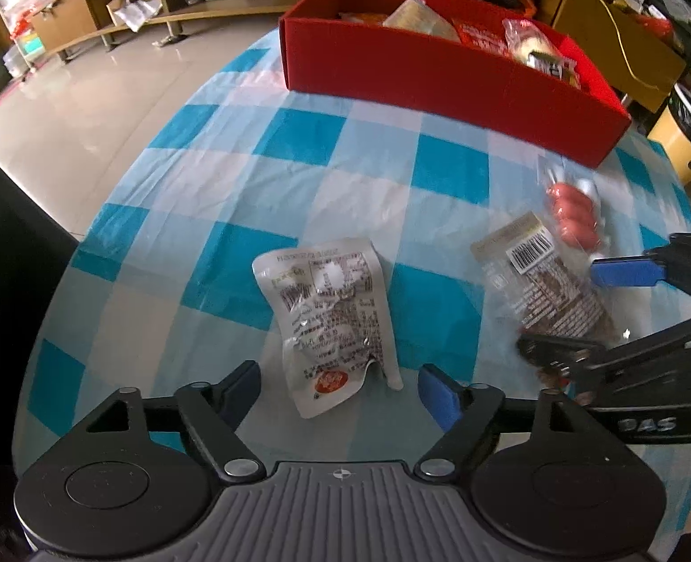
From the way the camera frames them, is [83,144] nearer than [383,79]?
No

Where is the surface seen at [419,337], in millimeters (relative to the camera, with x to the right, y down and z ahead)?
(39, 29, 169)

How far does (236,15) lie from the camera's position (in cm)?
83.5

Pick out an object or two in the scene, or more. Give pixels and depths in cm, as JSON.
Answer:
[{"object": "checkered tablecloth", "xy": [298, 139], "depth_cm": 21.9}, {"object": "white snack pouch", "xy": [331, 317], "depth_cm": 16.5}, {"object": "red box", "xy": [431, 72], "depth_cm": 20.1}]

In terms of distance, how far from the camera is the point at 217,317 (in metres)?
0.169

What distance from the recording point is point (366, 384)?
0.521 ft

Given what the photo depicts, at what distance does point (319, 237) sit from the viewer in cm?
18.8

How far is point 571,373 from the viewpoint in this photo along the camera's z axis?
0.112 metres

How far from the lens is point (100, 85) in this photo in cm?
73.1

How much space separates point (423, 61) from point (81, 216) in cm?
69.3

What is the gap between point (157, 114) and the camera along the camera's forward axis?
0.637 meters

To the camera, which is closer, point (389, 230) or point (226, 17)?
point (389, 230)

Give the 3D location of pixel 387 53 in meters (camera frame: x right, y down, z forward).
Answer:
(0.030, -0.161, 0.194)

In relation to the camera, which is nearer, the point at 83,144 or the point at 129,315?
the point at 129,315

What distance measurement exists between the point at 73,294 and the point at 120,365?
0.232 ft

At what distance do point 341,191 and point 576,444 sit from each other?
0.594 ft

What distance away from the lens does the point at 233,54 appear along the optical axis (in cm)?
72.5

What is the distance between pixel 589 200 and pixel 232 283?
257mm
